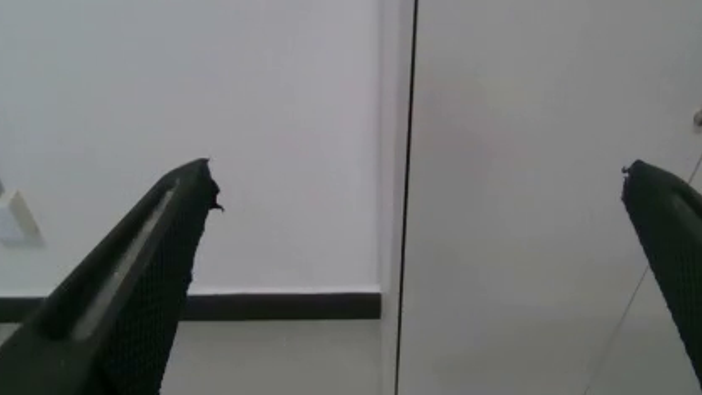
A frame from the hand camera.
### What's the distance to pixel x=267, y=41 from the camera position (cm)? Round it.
72 cm from the camera.

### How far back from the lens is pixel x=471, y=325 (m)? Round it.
Estimated at 0.64 m.

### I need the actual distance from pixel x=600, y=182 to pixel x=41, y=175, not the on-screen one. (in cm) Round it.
Roughly 79 cm in a straight line.

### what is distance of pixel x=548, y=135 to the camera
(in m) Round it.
Pixel x=548, y=135 sits about 0.46 m away.

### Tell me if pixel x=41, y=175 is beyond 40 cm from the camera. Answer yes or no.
yes

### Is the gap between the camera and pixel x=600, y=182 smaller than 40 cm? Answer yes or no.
no

